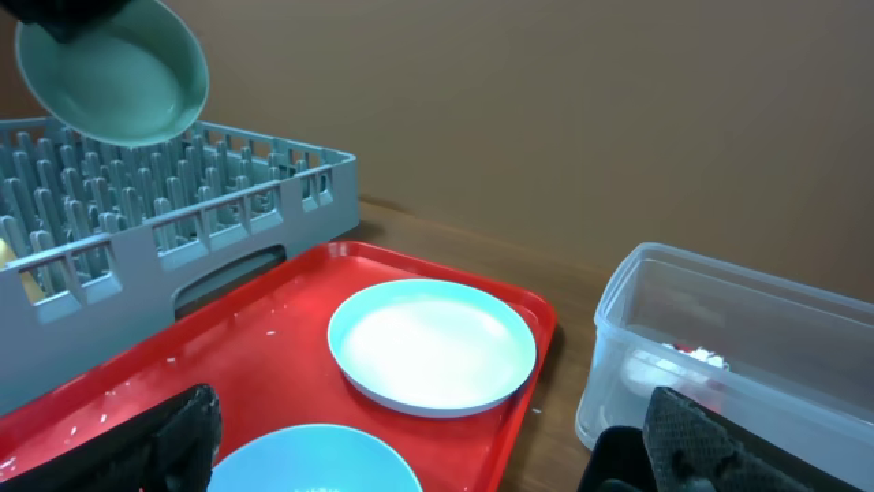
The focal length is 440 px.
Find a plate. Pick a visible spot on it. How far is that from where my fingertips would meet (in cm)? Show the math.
Where the fingertips would meet: pixel (431, 407), depth ≈ 9.5 cm
Plate: pixel (432, 343), depth ≈ 41.2 cm
Forward = object depth - fingertip depth = 41.2 - 9.5 = 31.7 cm
Right of the fingertips ≈ 0.0 cm
Down from the fingertips ≈ 5.7 cm
Distance = √(forward² + right² + down²) = √(31.7² + 0.0² + 5.7²) = 32.2 cm
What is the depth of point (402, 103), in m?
0.660
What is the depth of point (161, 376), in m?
0.346
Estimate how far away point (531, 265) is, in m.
0.589
